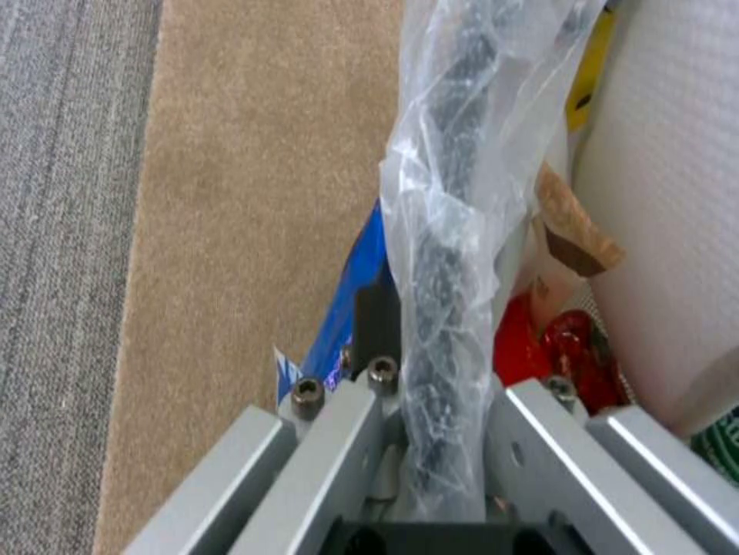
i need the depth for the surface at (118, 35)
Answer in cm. The depth is 48.8 centimeters.
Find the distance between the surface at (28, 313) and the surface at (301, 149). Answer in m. Roughly 0.329 meters.
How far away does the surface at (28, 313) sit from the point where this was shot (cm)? Roughly 39.7 centimeters.
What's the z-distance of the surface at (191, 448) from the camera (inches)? Estimated at 15.2 inches.
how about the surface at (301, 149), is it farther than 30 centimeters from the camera yes
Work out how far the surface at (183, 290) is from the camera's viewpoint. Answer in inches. That's 16.8 inches.
